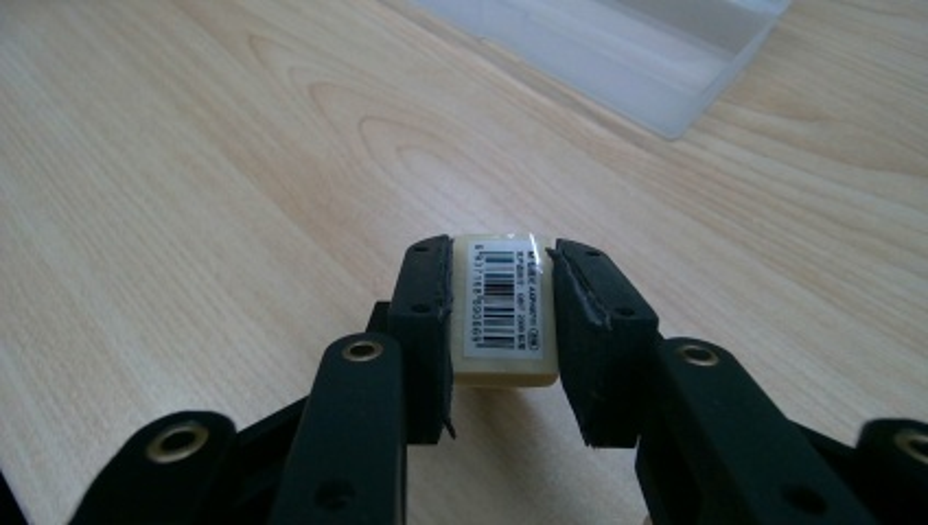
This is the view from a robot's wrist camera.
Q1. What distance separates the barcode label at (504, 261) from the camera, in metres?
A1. ~0.100 m

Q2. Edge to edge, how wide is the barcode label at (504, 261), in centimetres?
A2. ~1.5 cm

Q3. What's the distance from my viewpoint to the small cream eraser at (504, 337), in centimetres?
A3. ~9.2 cm

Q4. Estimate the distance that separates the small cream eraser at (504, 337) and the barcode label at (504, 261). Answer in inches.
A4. ~0.7 in

